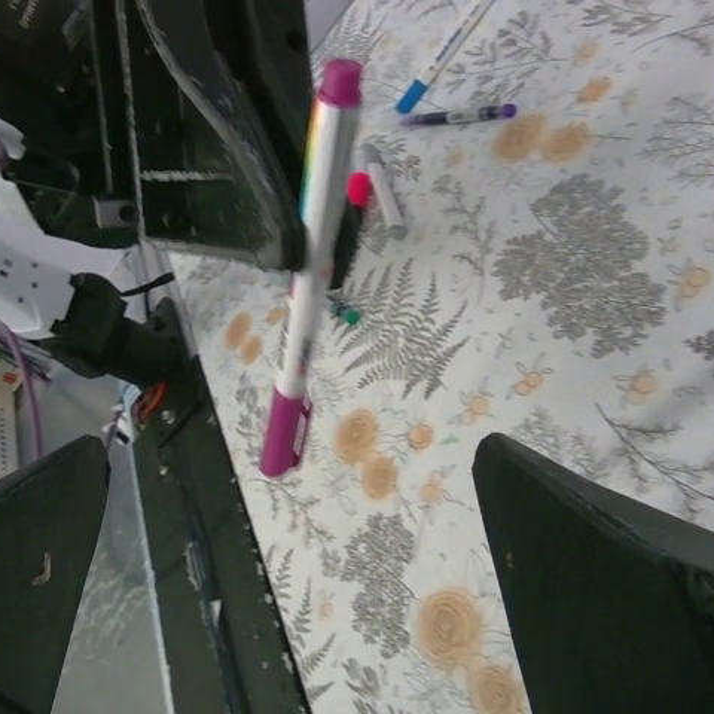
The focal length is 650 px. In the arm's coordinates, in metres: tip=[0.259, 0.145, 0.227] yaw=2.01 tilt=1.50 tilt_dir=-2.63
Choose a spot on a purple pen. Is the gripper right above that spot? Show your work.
Purple pen: pixel (491, 112)
Going straight down, the gripper lands at: (660, 604)
Offset right in the image ≈ -0.009 m
Offset up in the image ≈ 0.349 m
Image right, in the arm's axes = (cos(yaw), sin(yaw)) = (cos(2.01), sin(2.01)) = (-0.425, 0.905)
Image up, in the arm's axes = (-sin(yaw), cos(yaw)) = (-0.905, -0.425)
Move = offset right × image right + offset up × image up = -0.009 × (-0.425, 0.905) + 0.349 × (-0.905, -0.425) = (-0.312, -0.156) m
Target = tip + move = (0.259, 0.145) + (-0.312, -0.156) = (-0.053, -0.011) m
Length of the move = √((-0.312)² + (-0.156)²) = 0.349 m
Lined up (within 0.02 m)? 0.349 ≥ 0.02, so no
